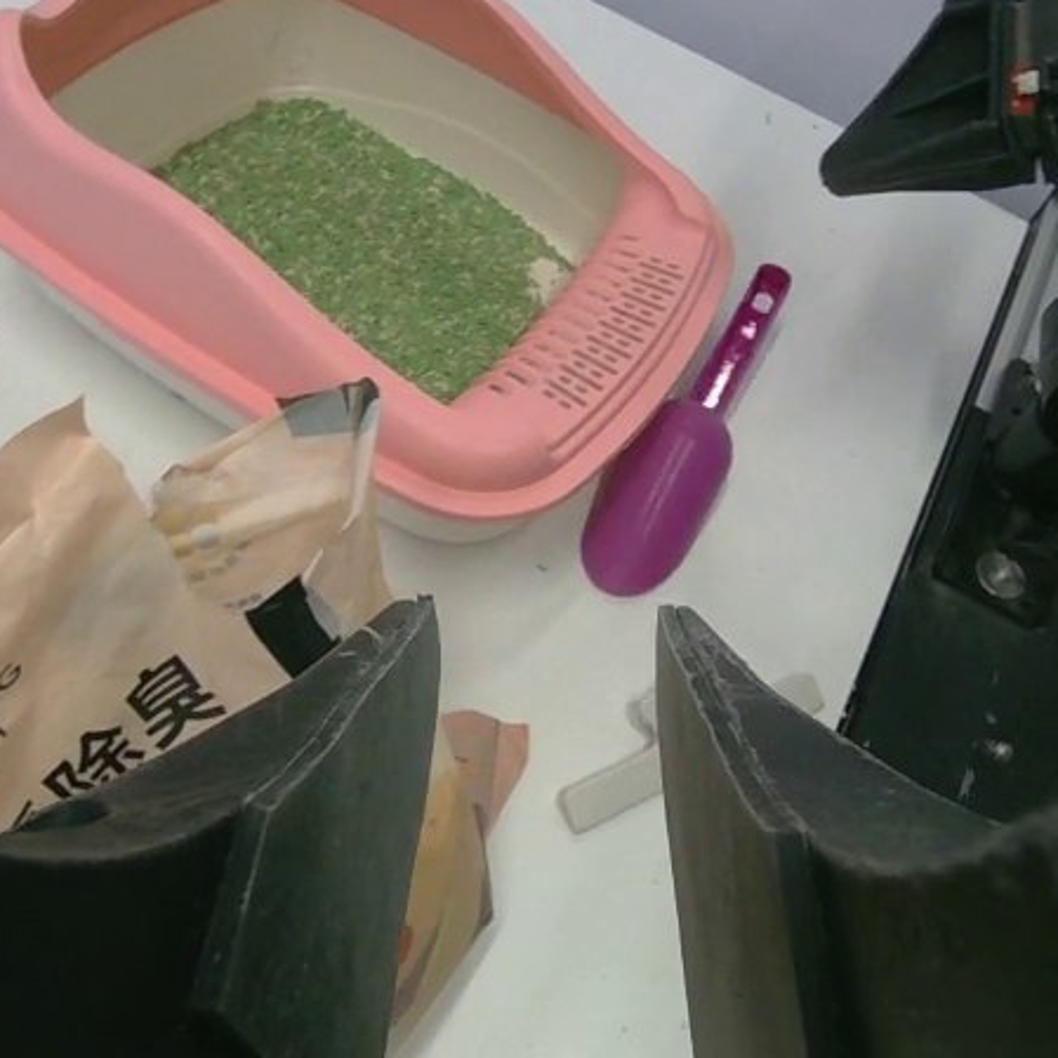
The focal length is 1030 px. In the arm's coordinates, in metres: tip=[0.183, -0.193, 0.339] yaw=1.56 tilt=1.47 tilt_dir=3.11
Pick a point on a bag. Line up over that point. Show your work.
Bag: pixel (22, 658)
Where the gripper would land: (410, 969)
Offset right in the picture ≈ -0.111 m
Offset up in the picture ≈ 0.036 m
Picture right, in the arm's axes = (cos(yaw), sin(yaw)) = (cos(1.56), sin(1.56)) = (0.011, 1.000)
Picture up, in the arm's axes = (-sin(yaw), cos(yaw)) = (-1.000, 0.011)
Move = offset right × picture right + offset up × picture up = -0.111 × (0.011, 1.000) + 0.036 × (-1.000, 0.011) = (-0.037, -0.111) m
New position = tip + move = (0.183, -0.193) + (-0.037, -0.111) = (0.146, -0.304) m
Length of the move = √((-0.037)² + (-0.111)²) = 0.117 m
Lined up before moving (within 0.02 m)? 0.117 ≥ 0.02, so no
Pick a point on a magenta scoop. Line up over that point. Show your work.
Magenta scoop: pixel (668, 470)
Where the gripper would land: (410, 969)
Offset right in the picture ≈ 0.108 m
Offset up in the picture ≈ 0.240 m
Picture right, in the arm's axes = (cos(yaw), sin(yaw)) = (cos(1.56), sin(1.56)) = (0.011, 1.000)
Picture up, in the arm's axes = (-sin(yaw), cos(yaw)) = (-1.000, 0.011)
Move = offset right × picture right + offset up × picture up = 0.108 × (0.011, 1.000) + 0.240 × (-1.000, 0.011) = (-0.239, 0.111) m
New position = tip + move = (0.183, -0.193) + (-0.239, 0.111) = (-0.056, -0.082) m
Length of the move = √((-0.239)² + 0.111²) = 0.264 m
Lined up before moving (within 0.02 m)? 0.264 ≥ 0.02, so no
